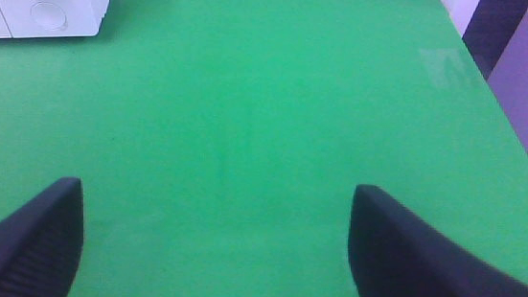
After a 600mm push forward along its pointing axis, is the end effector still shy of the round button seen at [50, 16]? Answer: no
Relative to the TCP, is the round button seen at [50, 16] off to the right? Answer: no
